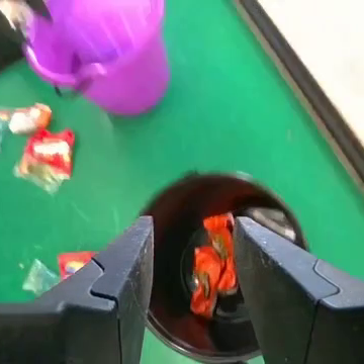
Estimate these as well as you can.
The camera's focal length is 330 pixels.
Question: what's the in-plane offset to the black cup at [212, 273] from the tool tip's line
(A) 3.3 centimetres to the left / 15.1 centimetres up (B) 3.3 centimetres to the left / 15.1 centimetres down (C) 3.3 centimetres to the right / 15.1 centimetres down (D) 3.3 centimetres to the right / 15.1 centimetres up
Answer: (C) 3.3 centimetres to the right / 15.1 centimetres down

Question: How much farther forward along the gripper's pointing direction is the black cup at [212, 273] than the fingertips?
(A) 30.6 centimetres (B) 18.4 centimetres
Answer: (B) 18.4 centimetres

